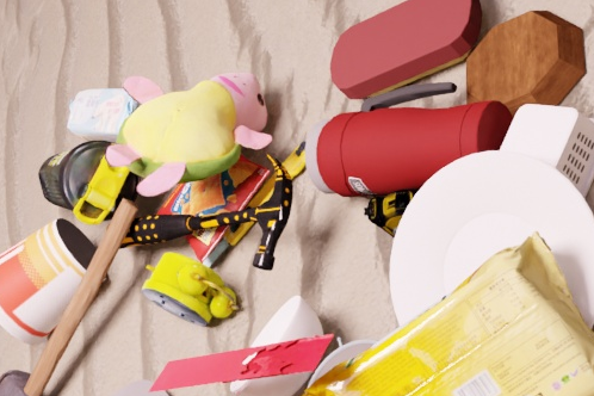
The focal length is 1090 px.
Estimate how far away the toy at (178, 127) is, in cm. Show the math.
Opposite edges: (109, 146), (268, 145)
Real size parallel to the image plane ≈ 17.4 cm
Apparent size = √((268 − 109)² + (146 − 145)²) = 159 px
Depth = focal length × real size / apparent size = 1090 × 17.4 / 159 = 119.3 cm
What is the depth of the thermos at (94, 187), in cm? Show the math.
Opposite edges: (58, 153), (110, 218)
Real size parallel to the image plane ≈ 10.3 cm
Apparent size = √((110 − 58)² + (218 − 153)²) = 83 px
Depth = focal length × real size / apparent size = 1090 × 10.3 / 83 = 135.3 cm
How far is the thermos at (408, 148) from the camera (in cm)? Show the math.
Opposite edges: (305, 158), (503, 140)
Real size parallel to the image plane ≈ 19.3 cm
Apparent size = √((503 − 305)² + (158 − 140)²) = 199 px
Depth = focal length × real size / apparent size = 1090 × 19.3 / 199 = 105.7 cm
